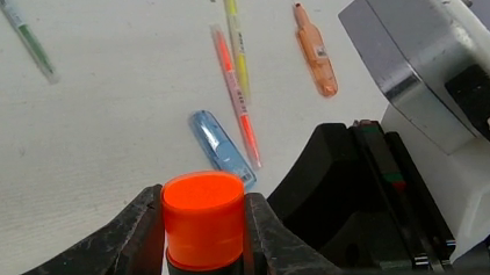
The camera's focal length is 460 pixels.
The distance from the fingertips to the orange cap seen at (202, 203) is 0.012 metres.
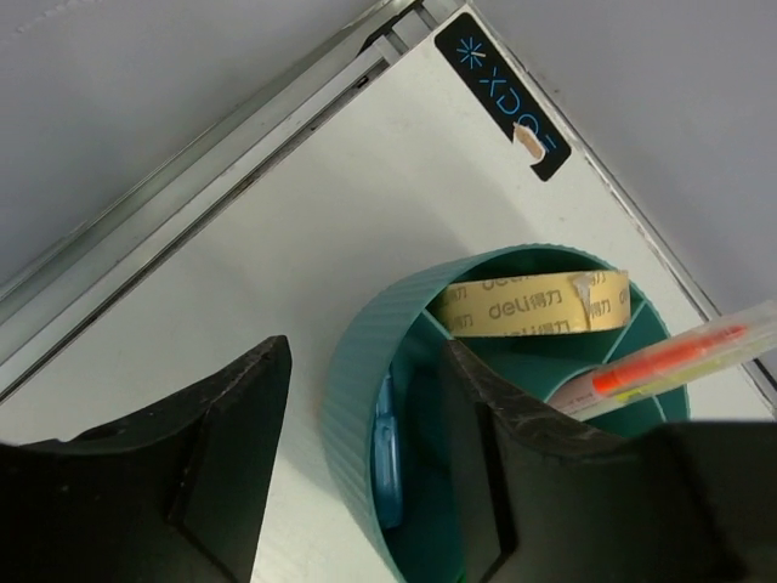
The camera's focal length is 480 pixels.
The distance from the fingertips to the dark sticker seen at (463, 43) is 0.223 metres.
